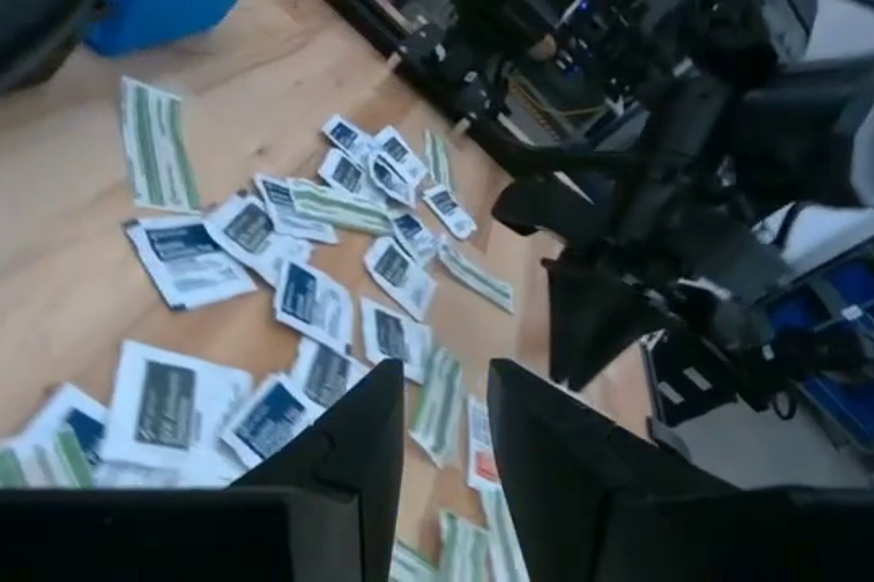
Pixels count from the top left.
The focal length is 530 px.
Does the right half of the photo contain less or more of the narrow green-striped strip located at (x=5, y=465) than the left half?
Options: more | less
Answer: less
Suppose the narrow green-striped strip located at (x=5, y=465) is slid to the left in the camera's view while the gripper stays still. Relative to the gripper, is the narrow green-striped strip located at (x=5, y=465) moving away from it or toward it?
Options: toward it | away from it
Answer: away from it
